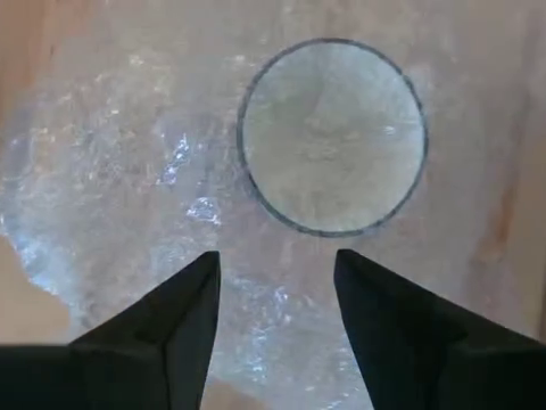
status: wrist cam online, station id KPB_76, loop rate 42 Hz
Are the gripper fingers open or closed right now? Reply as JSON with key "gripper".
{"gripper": "open"}
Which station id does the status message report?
The station id is KPB_76.
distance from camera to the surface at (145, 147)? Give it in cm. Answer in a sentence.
The distance from the camera to the surface at (145, 147) comes out to 23.9 centimetres.
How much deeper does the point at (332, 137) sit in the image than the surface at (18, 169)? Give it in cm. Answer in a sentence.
The difference in camera distance, the point at (332, 137) minus the surface at (18, 169), is 5.5 centimetres.
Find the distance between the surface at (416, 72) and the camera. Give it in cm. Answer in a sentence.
The surface at (416, 72) is at a depth of 29.3 centimetres.
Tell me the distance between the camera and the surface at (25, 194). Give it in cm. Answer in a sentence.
The camera is separated from the surface at (25, 194) by 22.0 centimetres.
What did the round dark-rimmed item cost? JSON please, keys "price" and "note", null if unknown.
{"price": null, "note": "can't tell the price from a photo"}
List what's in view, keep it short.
pale disc with a dark rim, clear plastic sheet, tan surface, two black gripper fingers
